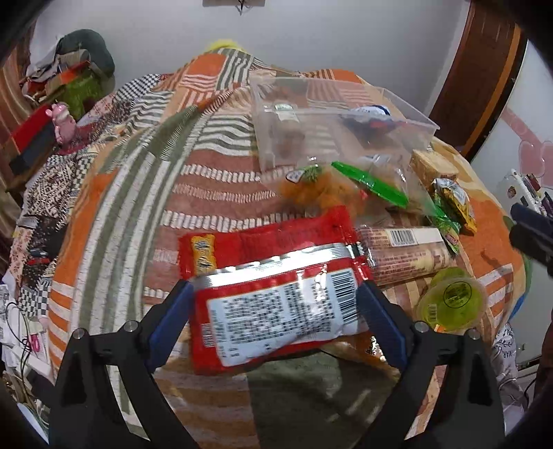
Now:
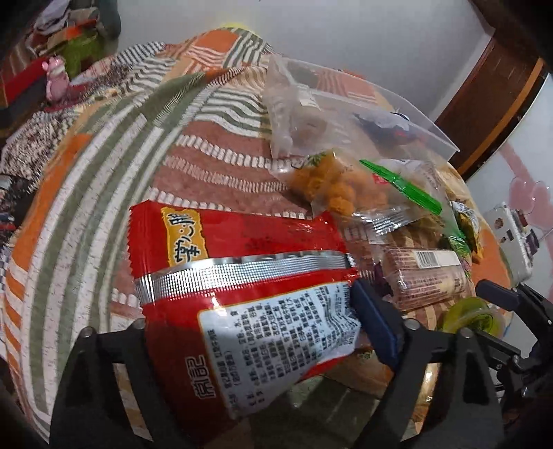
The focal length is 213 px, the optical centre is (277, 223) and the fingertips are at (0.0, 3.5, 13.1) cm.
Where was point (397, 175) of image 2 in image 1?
[367, 173]
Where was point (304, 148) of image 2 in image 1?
[287, 158]
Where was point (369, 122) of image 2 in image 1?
[350, 118]
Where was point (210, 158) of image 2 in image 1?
[210, 180]
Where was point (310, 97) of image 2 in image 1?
[290, 111]
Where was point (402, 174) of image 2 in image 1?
[371, 172]
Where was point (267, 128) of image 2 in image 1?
[256, 145]
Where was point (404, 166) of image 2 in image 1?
[372, 164]
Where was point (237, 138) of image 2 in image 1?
[231, 159]
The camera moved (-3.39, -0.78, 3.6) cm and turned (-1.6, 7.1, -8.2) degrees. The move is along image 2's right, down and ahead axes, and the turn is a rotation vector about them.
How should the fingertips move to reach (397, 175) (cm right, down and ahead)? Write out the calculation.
Same point in image 1: (367, 173)
Lens distortion: too large to triangulate
Depth by eye: about 14.1 cm
Right of the camera: about 9.2 cm
Down from the camera: about -3.6 cm
From the fingertips = (right, down, depth) - fingertips = (9.2, -3.6, 14.1) - (0.0, 3.5, 13.1) = (9.2, -7.1, 1.0) cm
If I closed now, would that point be between the fingertips? no
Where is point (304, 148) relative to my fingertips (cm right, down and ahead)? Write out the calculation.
Same point in image 1: (287, 158)
Lens distortion: small
Corrected for the turn = (287, 158) rotated by (1.6, -7.1, 8.2) degrees = (270, 152)
Disparity in x = 270 - 304 = -34 px
Pixels from centre = 270 - 277 = -7 px
Depth = (focal length * move right - pixels from centre * move ahead) / disparity = (213 * (-3.39) - (-7) * 3.6) / (-34) = (-722.07 - (-25.2)) / (-34) = -696.87 / (-34) = 20.5 cm
Right of the camera: about 2.7 cm
Down from the camera: about -7.6 cm
From the fingertips = (right, down, depth) - fingertips = (2.7, -7.6, 20.5) - (0.0, 3.5, 13.1) = (2.7, -11.1, 7.4) cm
If I closed now, would that point be between the fingertips? no
